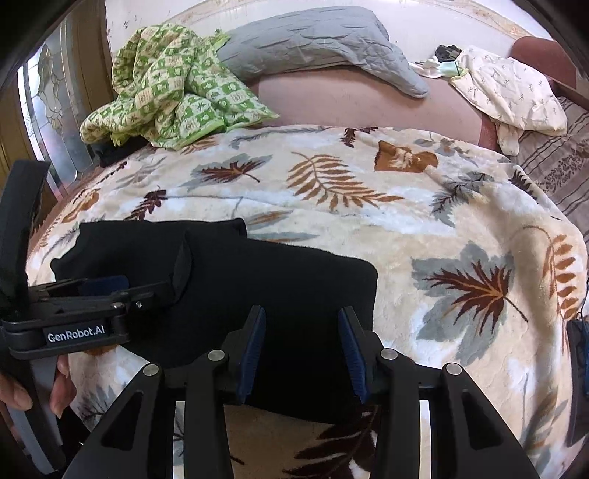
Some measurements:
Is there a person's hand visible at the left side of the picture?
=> Yes, part of a hand can be seen at the left edge.
I'm wondering how far the spot at (x=295, y=280) is from the green checked quilt at (x=173, y=85). [metres]
=> 0.582
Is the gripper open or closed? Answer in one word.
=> Open
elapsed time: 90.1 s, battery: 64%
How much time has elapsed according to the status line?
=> 90.1 s
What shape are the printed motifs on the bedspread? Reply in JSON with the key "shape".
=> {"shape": "leaf"}
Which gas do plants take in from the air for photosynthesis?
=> Carbon dioxide
Is the gap between the camera and the spot at (x=295, y=280) smaller than 0.087m? Yes or no?
=> no
How far does the surface at (x=190, y=186) lie from the point of view of this shot in metres?
=> 0.327
What's the distance from my viewpoint to the surface at (x=367, y=350) in metres?
=> 0.080
